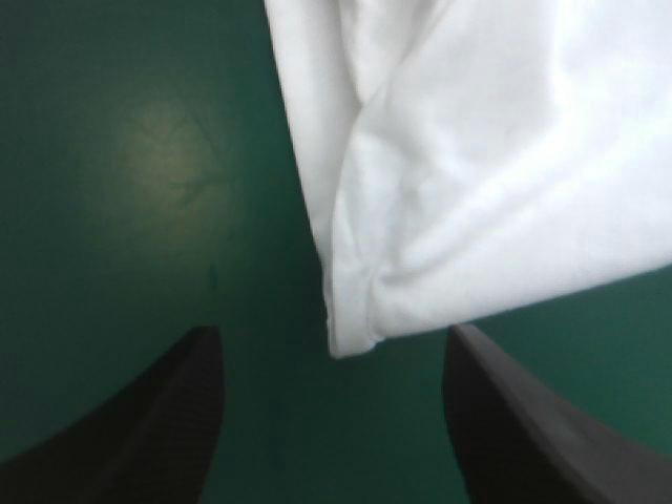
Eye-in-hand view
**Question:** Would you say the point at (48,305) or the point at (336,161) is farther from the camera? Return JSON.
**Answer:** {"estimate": "point at (48,305)"}

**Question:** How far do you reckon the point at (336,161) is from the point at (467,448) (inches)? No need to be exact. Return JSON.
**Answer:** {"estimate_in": 3}

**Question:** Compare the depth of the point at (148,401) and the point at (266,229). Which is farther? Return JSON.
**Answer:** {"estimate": "point at (266,229)"}

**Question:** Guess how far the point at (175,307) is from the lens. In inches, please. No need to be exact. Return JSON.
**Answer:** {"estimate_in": 7}

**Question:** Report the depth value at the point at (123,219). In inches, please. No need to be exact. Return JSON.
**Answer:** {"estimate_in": 6}

